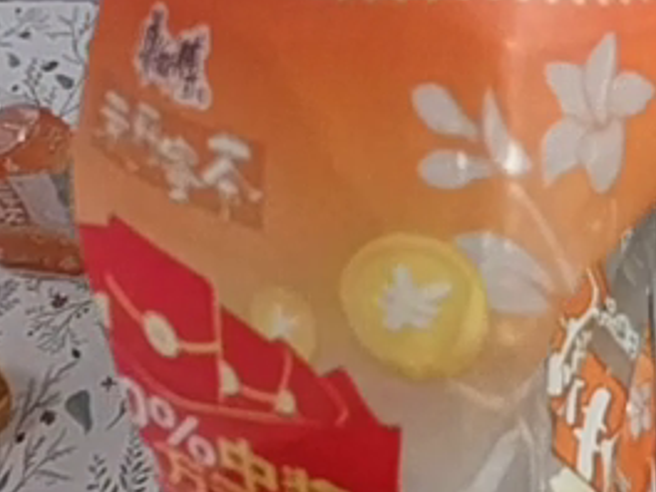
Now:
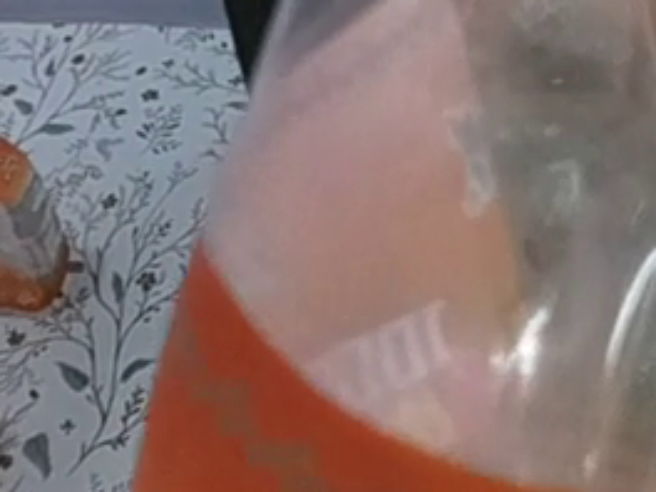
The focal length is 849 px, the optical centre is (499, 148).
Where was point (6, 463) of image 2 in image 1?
[49, 418]
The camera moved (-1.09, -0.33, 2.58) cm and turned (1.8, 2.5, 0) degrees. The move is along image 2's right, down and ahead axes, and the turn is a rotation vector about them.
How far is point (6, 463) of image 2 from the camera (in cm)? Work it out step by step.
Match in image 1: (49, 418)
Lens distortion: too large to triangulate
Estimated depth ≈ 45.1 cm
